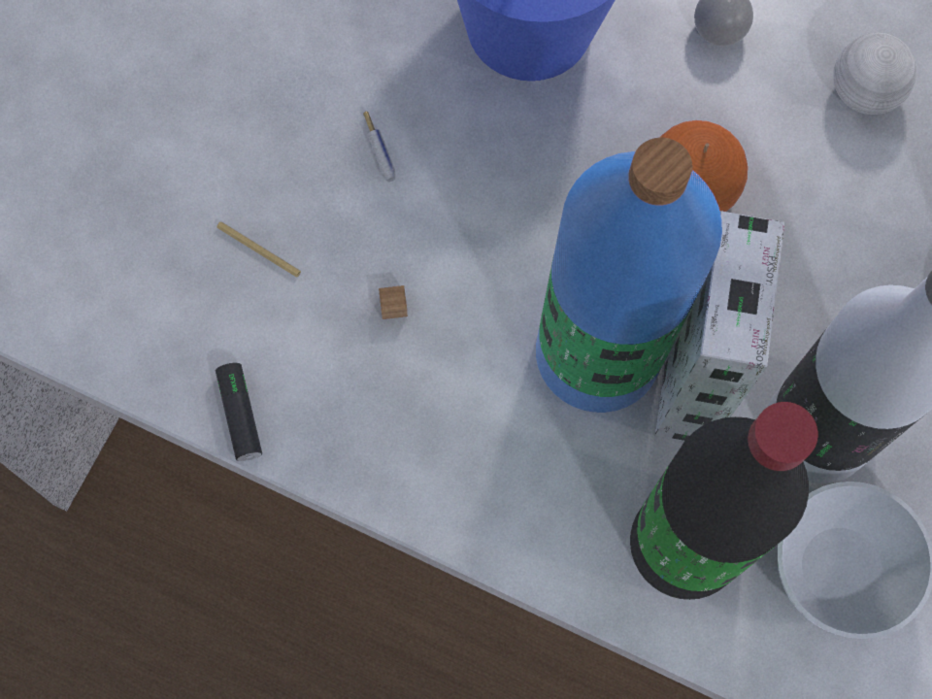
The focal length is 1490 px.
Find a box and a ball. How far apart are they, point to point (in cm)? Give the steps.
Box: pixel (723, 329), depth ≈ 84.4 cm
Ball: pixel (723, 20), depth ≈ 107.1 cm
Gap in the image plane ≈ 22.9 cm
Depth gap = 107.1 - 84.4 = 22.7 cm
Total distance = √(gap in the image plane² + depth gap²) = √(22.9² + 22.7²) = 32.2 cm
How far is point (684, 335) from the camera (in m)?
0.939
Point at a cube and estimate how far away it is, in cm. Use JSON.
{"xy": [393, 302], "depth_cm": 102.5}
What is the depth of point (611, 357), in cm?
90.1
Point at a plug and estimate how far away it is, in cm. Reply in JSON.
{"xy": [380, 150], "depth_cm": 106.7}
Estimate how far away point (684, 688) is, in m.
1.895
